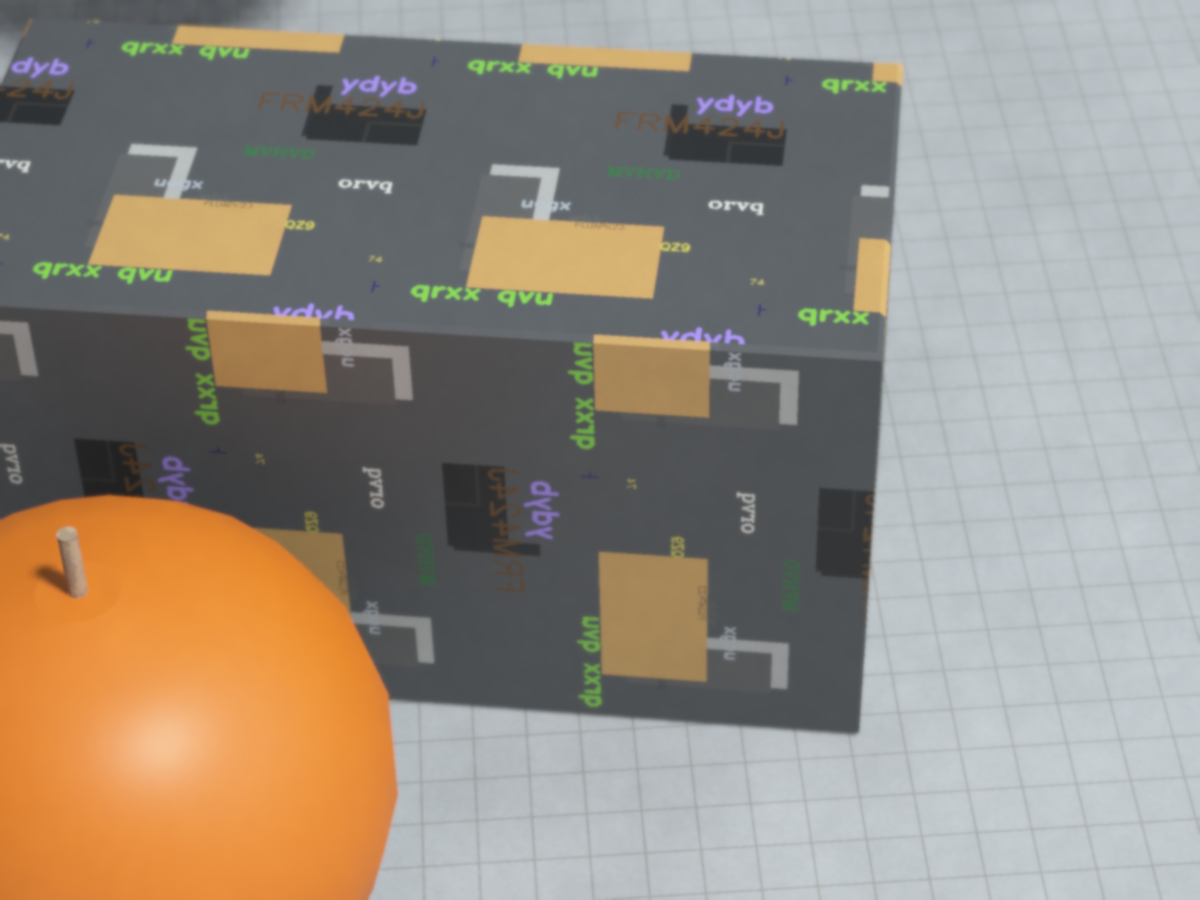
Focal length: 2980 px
1. Quick one: depth of the box at (474, 343)? [cm] Format: JSON
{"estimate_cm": 40.2}
2. Can you tell how far the spot at pixel (1179, 224) is from the camera? [cm] Format: JSON
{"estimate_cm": 53.6}
3. In this picture, how far from the camera is the spot at pixel (64, 458)? [cm] Format: JSON
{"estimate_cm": 42.6}
4. distance camera the spot at pixel (817, 213)
[cm] Format: JSON
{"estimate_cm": 41.8}
